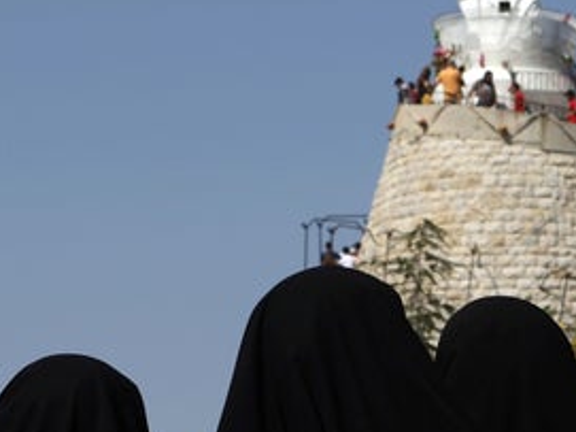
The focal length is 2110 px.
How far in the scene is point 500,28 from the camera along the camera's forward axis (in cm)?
2819

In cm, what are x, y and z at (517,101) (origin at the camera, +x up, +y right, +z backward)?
(148, 296, -2715)

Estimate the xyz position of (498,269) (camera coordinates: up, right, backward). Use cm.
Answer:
(-67, 265, -2656)

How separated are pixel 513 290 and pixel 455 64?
139 inches

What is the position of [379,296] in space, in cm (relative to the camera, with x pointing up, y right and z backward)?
(-12, 13, -307)

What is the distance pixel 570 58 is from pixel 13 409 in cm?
2500

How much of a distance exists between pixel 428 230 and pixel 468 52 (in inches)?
155

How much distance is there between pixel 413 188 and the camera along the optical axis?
27305mm

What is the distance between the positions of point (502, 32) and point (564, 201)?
270cm

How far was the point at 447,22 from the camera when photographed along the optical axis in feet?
94.2

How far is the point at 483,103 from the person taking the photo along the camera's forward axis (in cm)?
2720

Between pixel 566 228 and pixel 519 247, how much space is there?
71cm

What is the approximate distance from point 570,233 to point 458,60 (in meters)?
3.21

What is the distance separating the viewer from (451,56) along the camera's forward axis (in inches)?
1122

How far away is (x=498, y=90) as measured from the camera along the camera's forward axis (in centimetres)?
2799

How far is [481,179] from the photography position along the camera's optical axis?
26.8 meters

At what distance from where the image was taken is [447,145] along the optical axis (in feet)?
88.8

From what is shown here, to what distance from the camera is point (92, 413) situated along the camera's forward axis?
4111 mm
